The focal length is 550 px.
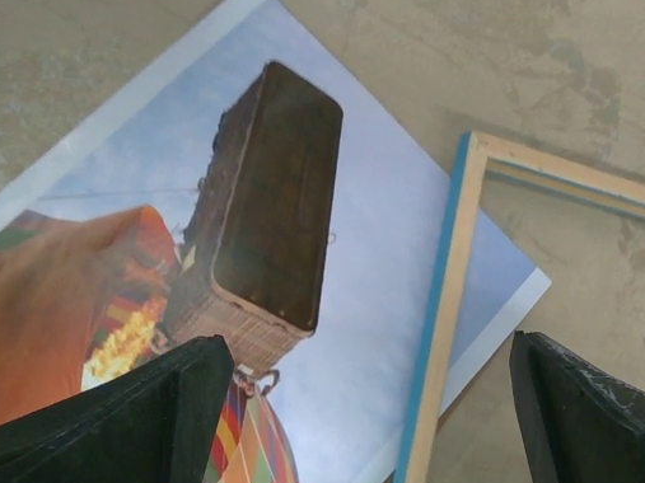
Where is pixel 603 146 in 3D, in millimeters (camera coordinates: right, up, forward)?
(221, 75, 405)

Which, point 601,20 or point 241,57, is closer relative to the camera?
point 241,57

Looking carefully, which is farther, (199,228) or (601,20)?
(601,20)

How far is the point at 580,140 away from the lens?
0.40m

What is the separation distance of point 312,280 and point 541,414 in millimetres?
255

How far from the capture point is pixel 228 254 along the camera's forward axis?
366 millimetres

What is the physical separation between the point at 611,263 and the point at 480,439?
0.552ft

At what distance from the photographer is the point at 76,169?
1.178ft

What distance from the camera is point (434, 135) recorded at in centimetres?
39.0

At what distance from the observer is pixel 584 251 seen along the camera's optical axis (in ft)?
1.30

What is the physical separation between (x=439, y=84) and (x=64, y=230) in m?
0.27

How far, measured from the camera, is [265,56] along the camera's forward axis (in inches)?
14.97

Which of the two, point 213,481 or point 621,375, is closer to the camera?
point 213,481

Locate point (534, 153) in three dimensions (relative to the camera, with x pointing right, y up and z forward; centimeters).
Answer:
(16.0, 6.7, 39.6)

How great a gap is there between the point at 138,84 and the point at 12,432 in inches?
12.48

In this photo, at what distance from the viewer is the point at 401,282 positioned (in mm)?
377

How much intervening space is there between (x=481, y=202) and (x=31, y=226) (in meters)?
0.29

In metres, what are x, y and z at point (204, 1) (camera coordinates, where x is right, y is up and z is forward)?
(-0.078, 0.160, 0.381)

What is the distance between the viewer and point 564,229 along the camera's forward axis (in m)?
0.40

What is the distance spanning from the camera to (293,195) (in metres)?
0.37

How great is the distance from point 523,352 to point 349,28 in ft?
1.02
